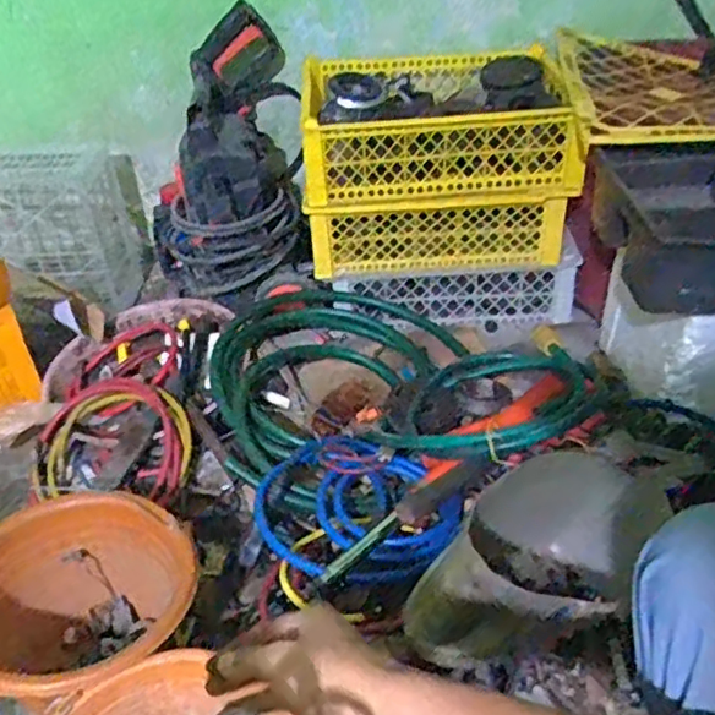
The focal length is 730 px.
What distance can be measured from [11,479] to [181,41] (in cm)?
80.1

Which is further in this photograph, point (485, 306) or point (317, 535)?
point (485, 306)

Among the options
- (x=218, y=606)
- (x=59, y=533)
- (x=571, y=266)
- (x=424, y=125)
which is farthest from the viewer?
(x=571, y=266)

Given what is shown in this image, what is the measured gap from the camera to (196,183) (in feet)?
3.792

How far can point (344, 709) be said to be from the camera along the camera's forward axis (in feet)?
1.308

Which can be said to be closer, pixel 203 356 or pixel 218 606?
pixel 218 606

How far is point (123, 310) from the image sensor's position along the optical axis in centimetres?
129.4

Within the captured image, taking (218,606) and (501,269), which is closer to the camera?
(218,606)

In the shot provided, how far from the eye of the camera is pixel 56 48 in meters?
1.276

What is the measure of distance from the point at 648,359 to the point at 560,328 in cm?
28.5

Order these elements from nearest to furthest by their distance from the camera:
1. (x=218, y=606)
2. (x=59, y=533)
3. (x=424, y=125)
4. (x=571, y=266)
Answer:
(x=59, y=533) → (x=218, y=606) → (x=424, y=125) → (x=571, y=266)

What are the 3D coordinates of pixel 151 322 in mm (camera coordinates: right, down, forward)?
(-357, -60, 1264)

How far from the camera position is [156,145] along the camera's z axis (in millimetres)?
1385

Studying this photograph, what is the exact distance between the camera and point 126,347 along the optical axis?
126.7cm

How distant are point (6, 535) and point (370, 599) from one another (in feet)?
1.324

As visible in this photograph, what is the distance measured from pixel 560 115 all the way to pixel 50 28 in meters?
0.879

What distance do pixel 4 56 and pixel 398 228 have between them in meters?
0.756

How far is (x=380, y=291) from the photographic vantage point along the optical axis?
4.070 ft

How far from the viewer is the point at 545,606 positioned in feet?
1.972

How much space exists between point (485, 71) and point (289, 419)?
663 millimetres

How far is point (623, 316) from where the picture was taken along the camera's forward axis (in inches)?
43.12

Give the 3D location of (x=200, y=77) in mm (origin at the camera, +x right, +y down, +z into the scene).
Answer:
(-249, -442, 1154)

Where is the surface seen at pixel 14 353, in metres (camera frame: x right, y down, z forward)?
(-0.522, -0.007, 1.109)
